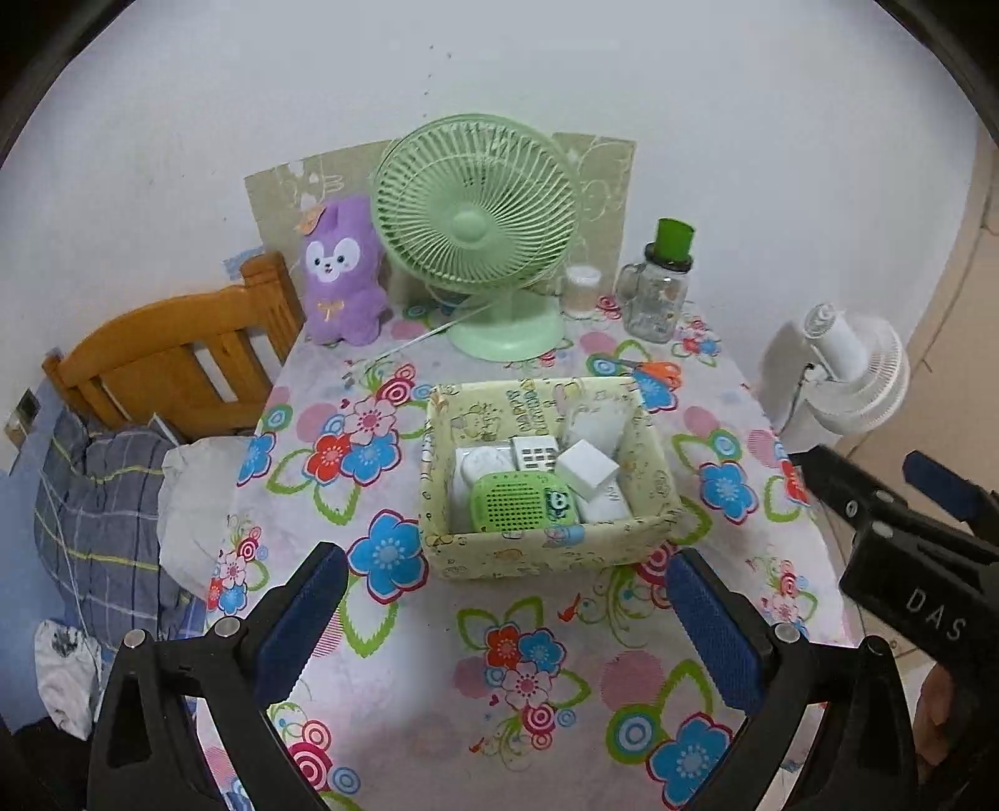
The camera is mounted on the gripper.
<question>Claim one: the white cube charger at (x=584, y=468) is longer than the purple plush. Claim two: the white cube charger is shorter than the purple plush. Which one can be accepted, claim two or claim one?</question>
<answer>claim two</answer>
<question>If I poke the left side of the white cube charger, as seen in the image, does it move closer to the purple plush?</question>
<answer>no</answer>
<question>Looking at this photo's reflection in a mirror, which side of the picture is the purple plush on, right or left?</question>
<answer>right</answer>
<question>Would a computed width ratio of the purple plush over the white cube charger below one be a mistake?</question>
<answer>yes</answer>
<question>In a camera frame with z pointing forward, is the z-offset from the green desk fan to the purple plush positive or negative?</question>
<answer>positive</answer>
